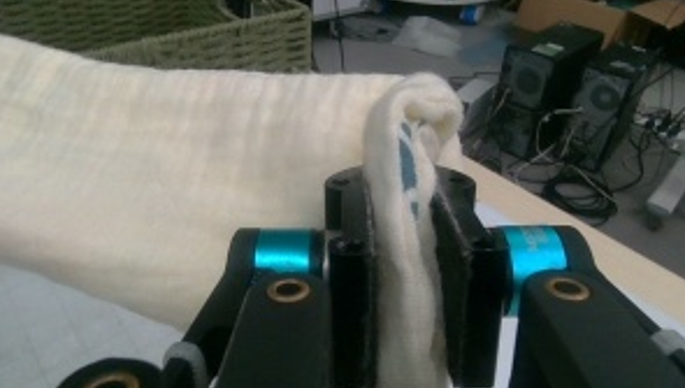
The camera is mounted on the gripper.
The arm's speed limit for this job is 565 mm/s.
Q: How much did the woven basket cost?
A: Can't tell from the photo.
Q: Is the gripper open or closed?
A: The gripper is closed on a fold of cream cloth.
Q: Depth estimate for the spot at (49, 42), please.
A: ~55.2 centimetres
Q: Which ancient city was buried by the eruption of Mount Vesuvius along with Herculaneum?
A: Pompeii was buried along with Herculaneum in AD 79.
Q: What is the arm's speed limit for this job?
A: The arm's speed limit is 565 mm/s.
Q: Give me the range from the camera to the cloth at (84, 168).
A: ~15.6 centimetres
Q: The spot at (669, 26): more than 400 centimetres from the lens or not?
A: no
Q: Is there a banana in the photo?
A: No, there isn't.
